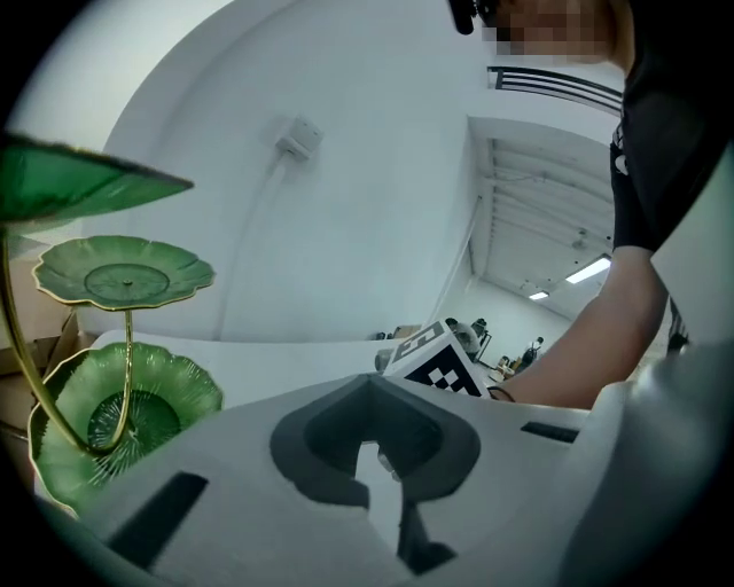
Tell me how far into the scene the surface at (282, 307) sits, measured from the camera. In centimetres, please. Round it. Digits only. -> 51
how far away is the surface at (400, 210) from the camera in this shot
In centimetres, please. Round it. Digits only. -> 74
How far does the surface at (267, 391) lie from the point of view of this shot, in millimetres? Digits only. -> 264
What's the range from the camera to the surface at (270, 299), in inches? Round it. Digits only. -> 18
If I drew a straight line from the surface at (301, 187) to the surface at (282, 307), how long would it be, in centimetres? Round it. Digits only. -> 35
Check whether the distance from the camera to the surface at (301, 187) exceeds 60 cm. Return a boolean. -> False
